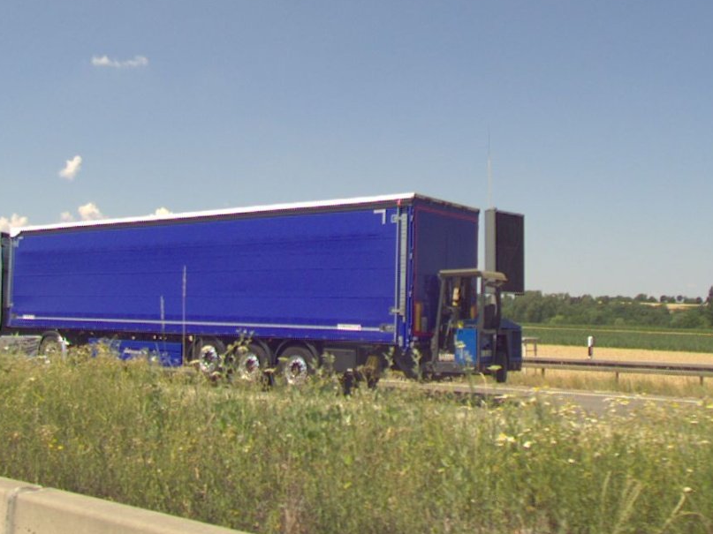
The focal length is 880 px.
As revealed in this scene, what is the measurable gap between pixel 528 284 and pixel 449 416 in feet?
8.65

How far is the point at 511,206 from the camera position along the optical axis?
58.5 ft

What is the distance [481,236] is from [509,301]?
1.28 metres

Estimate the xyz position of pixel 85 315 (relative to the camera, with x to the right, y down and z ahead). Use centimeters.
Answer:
(-692, 121, 2203)

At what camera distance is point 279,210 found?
18478mm

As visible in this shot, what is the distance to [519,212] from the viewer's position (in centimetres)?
1816

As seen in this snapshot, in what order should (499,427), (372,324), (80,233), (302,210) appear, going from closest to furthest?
(499,427) → (372,324) → (302,210) → (80,233)

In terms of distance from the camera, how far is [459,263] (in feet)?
53.1

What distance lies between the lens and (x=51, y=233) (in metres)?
23.1

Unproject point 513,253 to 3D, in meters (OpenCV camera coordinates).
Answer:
(3.12, -0.25, 17.89)

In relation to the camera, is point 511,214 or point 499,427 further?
point 511,214

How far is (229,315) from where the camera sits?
19143mm

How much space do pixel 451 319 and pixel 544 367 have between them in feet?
5.95

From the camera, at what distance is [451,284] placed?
15861 millimetres

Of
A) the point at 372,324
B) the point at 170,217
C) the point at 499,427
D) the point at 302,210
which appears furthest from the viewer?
the point at 170,217

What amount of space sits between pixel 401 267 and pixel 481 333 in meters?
1.88

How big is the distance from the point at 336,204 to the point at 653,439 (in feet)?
25.4

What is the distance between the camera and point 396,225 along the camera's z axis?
656 inches

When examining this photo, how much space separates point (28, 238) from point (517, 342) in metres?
14.6

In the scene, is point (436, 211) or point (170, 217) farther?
point (170, 217)

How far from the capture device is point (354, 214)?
17287 mm

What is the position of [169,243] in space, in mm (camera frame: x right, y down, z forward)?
(-4383, -549, 20452)

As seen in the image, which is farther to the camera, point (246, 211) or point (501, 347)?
point (246, 211)
